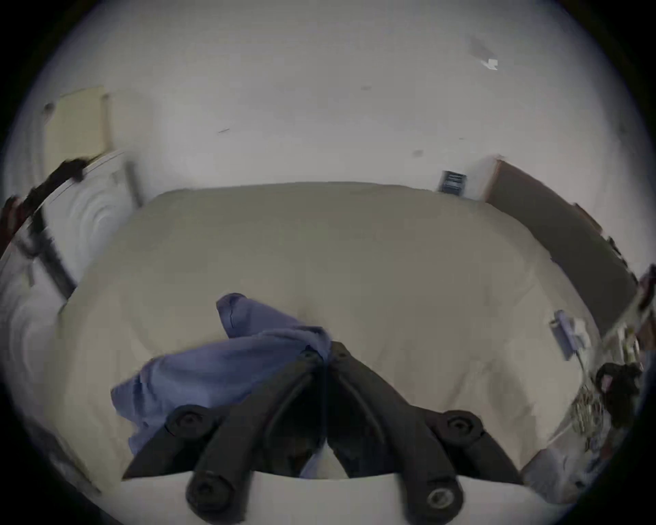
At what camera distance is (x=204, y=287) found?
1.122ft

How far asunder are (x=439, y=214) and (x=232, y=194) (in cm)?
86.1

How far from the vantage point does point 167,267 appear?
0.373m

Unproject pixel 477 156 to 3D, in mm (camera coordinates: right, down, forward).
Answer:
(921, -663, 845)

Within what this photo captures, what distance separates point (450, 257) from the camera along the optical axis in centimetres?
47.8

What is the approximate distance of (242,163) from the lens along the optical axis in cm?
79.9

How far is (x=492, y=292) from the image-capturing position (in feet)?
1.262

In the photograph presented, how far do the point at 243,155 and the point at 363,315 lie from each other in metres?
0.887

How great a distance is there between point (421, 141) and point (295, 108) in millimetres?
644

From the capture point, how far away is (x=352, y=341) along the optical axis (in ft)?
0.957

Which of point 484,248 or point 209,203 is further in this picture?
point 209,203

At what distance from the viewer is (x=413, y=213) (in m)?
0.660

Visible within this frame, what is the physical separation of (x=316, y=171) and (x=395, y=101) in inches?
20.96

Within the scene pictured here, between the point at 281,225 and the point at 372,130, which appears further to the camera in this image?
the point at 372,130

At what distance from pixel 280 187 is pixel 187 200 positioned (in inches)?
17.06

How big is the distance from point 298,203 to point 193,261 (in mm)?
398

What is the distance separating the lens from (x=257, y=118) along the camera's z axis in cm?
67.3

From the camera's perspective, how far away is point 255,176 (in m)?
0.854

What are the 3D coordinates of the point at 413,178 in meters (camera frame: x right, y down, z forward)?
(0.474, -0.470, 0.948)

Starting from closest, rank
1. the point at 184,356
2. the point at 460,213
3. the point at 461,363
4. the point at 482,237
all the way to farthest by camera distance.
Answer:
the point at 184,356, the point at 461,363, the point at 482,237, the point at 460,213

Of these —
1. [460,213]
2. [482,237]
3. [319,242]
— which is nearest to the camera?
[319,242]

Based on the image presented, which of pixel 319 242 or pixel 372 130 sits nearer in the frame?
pixel 319 242

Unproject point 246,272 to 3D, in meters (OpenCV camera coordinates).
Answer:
(-0.172, 0.020, 0.383)
